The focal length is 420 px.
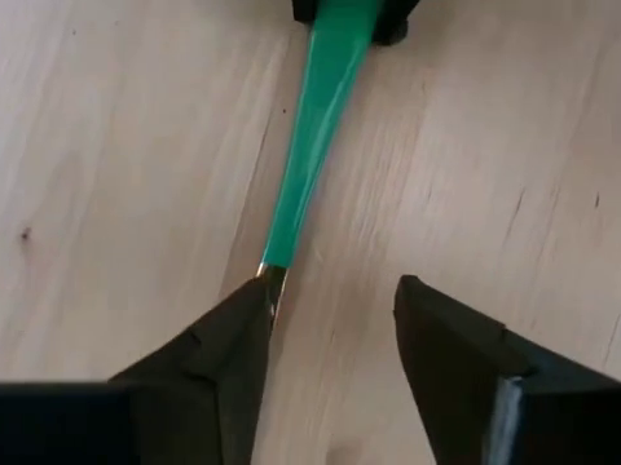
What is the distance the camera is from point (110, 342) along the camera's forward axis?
12.7 cm

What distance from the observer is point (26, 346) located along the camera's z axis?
0.126 meters

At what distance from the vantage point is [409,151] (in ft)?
0.429

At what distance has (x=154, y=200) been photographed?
127 millimetres

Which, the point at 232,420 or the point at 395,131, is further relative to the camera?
the point at 395,131

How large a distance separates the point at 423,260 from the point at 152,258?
8.4 centimetres

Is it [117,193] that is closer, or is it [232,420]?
[232,420]

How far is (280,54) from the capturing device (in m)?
0.129

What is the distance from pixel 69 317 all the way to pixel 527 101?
0.158m

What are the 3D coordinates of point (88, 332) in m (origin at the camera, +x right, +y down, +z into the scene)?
(-0.069, 0.031, 0.127)

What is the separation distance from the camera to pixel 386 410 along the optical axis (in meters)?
0.132

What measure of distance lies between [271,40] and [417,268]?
0.084 meters

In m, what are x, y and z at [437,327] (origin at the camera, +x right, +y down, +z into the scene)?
(0.024, 0.018, 0.080)

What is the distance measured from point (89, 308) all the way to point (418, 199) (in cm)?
10.8

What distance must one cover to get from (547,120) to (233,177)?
0.099 metres

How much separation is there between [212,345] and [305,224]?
0.067 metres

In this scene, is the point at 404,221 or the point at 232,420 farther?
the point at 404,221

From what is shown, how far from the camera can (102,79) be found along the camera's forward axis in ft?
0.414

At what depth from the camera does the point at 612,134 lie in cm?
13.4

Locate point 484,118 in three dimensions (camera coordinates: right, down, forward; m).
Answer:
(0.054, -0.036, 0.132)

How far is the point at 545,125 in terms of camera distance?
5.22 inches
